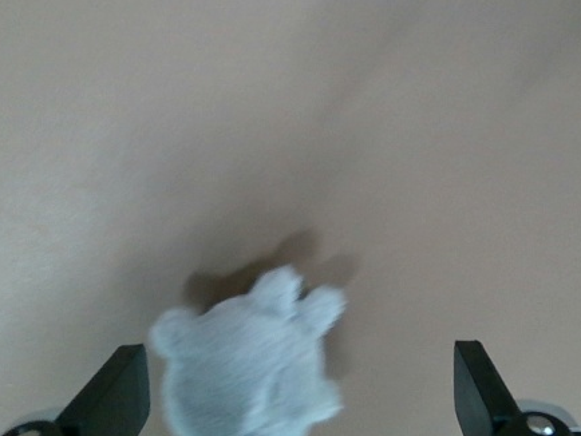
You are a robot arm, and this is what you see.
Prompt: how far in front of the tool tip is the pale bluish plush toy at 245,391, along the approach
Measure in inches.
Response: Around 2.8 in forward.

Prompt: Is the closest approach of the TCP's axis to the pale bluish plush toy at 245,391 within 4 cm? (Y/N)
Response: N

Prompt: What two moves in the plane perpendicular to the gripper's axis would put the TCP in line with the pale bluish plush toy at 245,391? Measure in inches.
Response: Go 1.2 in left and 2.2 in down.

